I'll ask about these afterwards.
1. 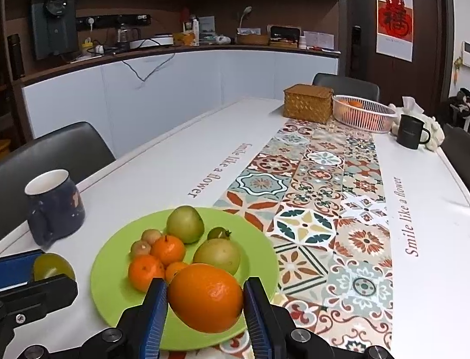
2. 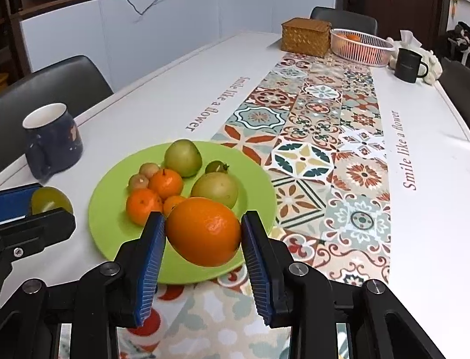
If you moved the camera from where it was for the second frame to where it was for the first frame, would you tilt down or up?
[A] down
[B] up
B
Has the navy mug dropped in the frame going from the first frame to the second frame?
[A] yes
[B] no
B
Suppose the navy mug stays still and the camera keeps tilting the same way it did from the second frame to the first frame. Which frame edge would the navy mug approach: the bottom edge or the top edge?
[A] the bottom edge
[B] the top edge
A
